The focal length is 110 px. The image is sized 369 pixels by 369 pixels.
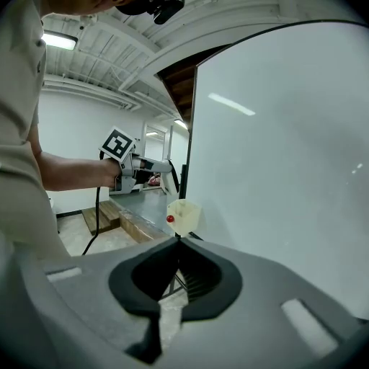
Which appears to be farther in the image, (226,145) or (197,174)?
(197,174)

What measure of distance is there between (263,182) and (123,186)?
0.376 m

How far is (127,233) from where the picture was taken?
5.165 ft

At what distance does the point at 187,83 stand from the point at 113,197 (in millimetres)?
2881

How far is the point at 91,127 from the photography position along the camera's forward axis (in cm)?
172.3

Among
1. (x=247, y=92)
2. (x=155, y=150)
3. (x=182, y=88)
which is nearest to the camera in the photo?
(x=247, y=92)

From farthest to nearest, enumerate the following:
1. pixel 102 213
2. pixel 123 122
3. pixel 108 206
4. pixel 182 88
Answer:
pixel 123 122, pixel 108 206, pixel 102 213, pixel 182 88

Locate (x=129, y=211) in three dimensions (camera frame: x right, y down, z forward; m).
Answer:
(-0.969, 0.487, 1.785)

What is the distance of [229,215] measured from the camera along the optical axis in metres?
0.350

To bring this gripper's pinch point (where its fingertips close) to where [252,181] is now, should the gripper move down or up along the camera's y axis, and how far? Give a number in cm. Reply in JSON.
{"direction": "up", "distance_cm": 6.2}

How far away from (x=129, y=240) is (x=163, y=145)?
10.288 ft

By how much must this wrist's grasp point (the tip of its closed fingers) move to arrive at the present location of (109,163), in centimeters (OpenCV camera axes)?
(-17.3, -10.3, 12.5)

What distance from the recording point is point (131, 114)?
2.438 m

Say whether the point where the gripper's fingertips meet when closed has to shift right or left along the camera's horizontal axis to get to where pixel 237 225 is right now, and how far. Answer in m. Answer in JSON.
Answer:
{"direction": "right", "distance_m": 0.183}

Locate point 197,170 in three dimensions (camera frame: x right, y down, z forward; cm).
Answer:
(5.5, -5.8, 46.7)

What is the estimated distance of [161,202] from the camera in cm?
247.6

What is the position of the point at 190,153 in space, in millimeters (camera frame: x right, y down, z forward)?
(29, -146, 497)

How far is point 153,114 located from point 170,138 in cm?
107.8

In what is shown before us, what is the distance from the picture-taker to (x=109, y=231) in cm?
152.1

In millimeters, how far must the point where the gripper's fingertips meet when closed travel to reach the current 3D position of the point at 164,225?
1539

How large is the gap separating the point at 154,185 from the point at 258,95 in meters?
4.223

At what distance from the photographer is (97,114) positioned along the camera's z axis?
1750 millimetres

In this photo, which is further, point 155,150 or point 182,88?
point 155,150

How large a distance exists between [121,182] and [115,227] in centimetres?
190.4

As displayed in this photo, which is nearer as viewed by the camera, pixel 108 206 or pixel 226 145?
pixel 226 145

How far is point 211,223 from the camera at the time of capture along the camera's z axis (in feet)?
1.329

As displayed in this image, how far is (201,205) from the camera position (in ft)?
1.477
